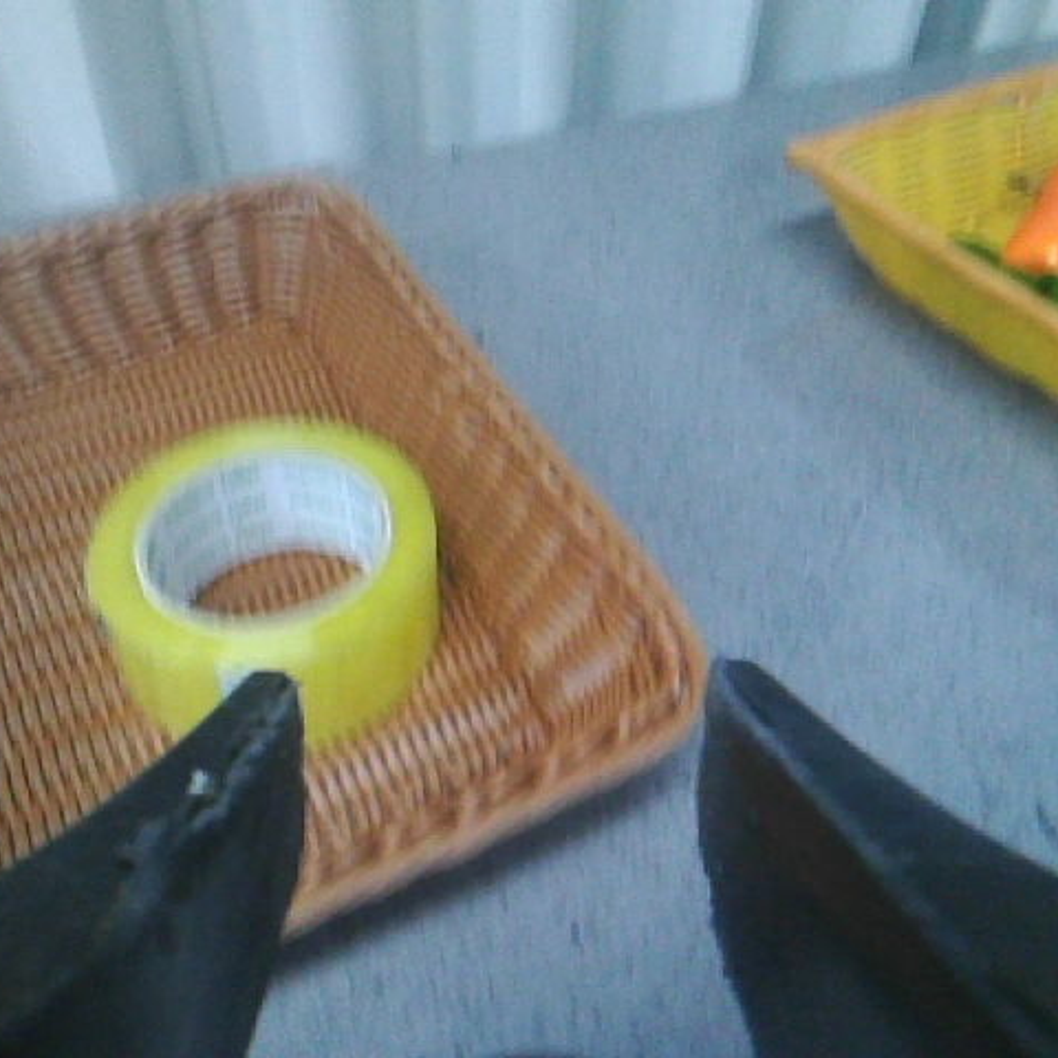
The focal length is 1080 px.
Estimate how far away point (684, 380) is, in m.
0.497
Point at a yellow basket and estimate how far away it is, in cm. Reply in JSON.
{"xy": [924, 175], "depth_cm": 54.4}
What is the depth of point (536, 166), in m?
0.630
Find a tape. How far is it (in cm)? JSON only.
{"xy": [254, 490], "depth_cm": 37.4}
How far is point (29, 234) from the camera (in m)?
0.454
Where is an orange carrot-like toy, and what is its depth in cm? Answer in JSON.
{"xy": [1052, 243], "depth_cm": 50.8}
